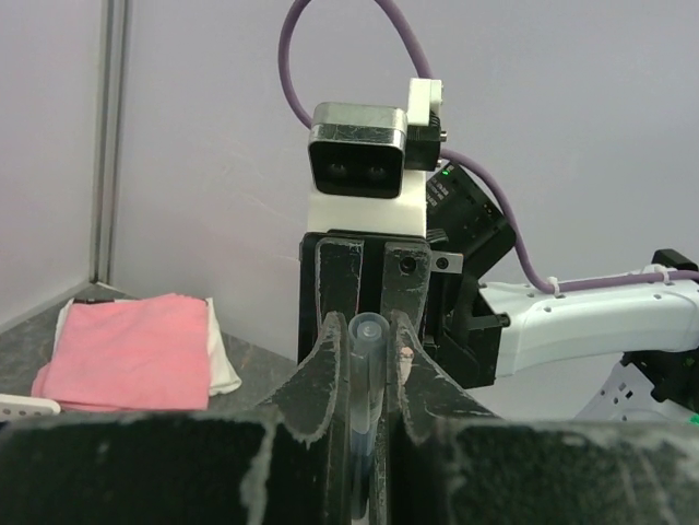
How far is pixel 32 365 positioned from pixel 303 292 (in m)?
0.625

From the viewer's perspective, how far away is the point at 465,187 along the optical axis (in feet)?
0.950

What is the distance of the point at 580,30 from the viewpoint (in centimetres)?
57.6

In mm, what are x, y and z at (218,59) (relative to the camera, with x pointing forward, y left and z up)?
(721, 195, 305)

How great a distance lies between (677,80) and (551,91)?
5.97 inches

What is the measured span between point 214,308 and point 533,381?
0.583 meters

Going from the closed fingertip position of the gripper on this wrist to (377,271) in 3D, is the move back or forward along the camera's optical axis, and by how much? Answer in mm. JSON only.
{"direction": "forward", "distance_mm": 66}

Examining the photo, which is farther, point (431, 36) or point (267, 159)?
point (267, 159)

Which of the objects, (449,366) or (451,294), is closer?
(451,294)

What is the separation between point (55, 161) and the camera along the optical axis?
73.6 centimetres

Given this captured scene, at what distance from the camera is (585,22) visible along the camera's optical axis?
0.571 m

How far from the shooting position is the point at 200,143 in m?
0.781

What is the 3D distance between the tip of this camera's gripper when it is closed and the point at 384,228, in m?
0.086

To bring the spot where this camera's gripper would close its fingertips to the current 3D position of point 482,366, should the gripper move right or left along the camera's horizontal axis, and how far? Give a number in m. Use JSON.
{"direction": "right", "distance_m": 0.087}

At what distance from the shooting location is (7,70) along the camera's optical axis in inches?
24.24

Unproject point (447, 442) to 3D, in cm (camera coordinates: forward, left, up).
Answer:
(3.3, -0.7, -1.3)

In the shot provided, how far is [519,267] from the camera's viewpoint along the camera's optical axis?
703 mm

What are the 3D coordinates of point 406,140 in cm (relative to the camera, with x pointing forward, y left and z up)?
(20.4, -2.5, 5.3)

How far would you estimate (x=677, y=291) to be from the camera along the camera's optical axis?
1.157ft

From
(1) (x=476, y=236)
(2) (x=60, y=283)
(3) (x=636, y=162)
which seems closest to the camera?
(1) (x=476, y=236)

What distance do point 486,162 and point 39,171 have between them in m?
0.654

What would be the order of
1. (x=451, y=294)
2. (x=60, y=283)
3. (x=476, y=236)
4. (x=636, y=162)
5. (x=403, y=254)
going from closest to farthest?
(x=403, y=254)
(x=451, y=294)
(x=476, y=236)
(x=636, y=162)
(x=60, y=283)

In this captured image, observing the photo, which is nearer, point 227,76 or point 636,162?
point 636,162

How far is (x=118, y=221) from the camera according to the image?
2.889 ft

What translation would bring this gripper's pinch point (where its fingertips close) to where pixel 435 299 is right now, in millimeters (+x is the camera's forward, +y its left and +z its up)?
(88, -36, 1)

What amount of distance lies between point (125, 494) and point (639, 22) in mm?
712

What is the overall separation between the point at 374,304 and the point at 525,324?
0.544ft
